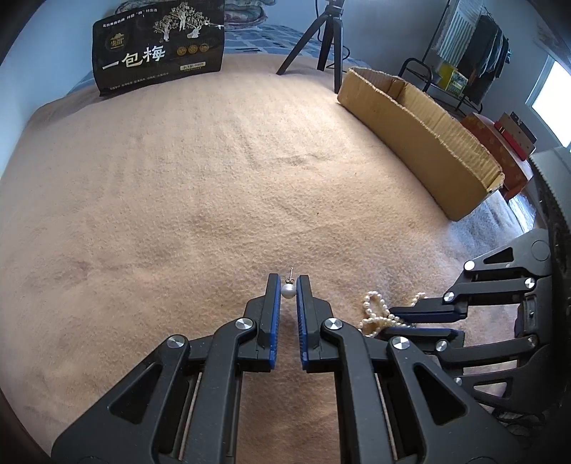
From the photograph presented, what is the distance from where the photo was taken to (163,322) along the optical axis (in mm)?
110

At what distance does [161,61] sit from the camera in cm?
24.4

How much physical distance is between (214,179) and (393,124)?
0.218m

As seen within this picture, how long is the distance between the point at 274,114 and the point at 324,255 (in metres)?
0.189

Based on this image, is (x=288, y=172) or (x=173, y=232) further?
(x=288, y=172)

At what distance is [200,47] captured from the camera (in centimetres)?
26.2

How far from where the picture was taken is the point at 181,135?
19.9cm

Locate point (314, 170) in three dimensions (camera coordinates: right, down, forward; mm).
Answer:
(26, -52, 202)

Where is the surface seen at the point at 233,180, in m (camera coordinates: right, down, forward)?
(-0.044, -0.038, 0.179)

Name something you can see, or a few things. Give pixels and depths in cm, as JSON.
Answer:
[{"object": "pearl earring", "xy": [288, 291], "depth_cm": 12.1}]

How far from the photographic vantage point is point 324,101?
298mm

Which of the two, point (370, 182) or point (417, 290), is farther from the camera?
point (370, 182)

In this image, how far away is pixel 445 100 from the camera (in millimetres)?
1885

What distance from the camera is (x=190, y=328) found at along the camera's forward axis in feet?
0.369

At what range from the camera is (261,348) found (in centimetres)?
7.0

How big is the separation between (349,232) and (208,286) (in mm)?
112

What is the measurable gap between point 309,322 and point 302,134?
0.207 m
